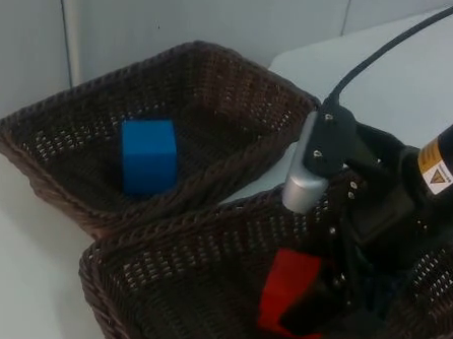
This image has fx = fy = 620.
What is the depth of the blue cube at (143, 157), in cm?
56.3
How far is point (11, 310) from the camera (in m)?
0.53
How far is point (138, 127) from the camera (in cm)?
59.1
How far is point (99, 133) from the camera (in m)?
0.66
